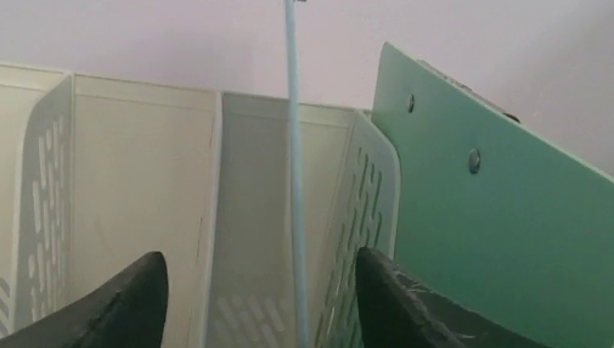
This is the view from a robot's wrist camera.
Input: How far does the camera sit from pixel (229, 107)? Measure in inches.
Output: It's about 11.5 inches away.
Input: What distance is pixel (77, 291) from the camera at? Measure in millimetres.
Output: Around 318 millimetres.
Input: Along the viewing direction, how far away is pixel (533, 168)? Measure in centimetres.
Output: Roughly 13.8 centimetres from the viewpoint.
